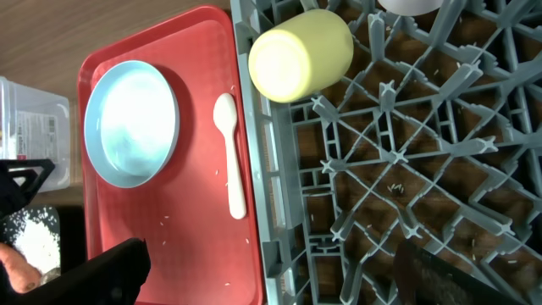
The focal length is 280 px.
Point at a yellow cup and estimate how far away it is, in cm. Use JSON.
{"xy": [301, 54], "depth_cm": 20.1}
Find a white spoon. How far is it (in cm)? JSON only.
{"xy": [230, 157], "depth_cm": 34.3}
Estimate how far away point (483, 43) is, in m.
0.244
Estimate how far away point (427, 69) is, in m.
0.264
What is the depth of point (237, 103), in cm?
34.2
